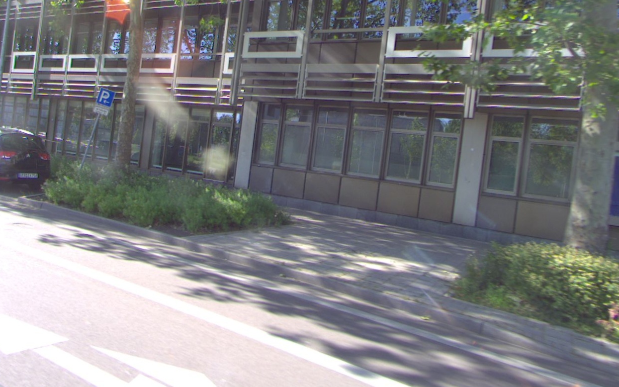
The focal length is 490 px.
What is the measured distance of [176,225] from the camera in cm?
993

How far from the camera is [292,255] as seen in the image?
8.49m

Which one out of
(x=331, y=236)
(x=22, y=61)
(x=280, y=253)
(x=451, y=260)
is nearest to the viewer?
(x=280, y=253)

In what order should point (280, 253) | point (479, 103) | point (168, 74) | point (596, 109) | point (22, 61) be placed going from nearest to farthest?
point (596, 109) → point (280, 253) → point (479, 103) → point (168, 74) → point (22, 61)

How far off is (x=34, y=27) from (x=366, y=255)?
26672 mm

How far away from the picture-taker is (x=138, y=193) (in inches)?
417

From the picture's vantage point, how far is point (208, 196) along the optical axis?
418 inches

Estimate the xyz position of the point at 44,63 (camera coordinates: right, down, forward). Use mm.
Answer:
(-14907, -7050, 26350)

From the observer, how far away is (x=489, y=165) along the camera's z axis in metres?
13.7

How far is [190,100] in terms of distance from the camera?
2148 cm

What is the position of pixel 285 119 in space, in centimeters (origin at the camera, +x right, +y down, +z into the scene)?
(-92, -274, 1878)

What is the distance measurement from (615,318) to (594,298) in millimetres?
305

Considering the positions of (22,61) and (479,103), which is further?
(22,61)

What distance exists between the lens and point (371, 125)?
16.9 meters

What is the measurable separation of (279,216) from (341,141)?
15.0 feet

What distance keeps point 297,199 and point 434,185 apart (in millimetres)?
4414

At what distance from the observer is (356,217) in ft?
50.3

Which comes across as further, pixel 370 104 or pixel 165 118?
pixel 165 118

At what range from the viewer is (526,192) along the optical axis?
1337 centimetres

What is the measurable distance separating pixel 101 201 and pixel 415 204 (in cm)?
857

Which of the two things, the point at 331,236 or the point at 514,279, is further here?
the point at 331,236

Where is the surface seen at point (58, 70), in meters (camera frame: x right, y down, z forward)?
(-12.94, -6.09, 24.20)

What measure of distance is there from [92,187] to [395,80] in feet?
27.4
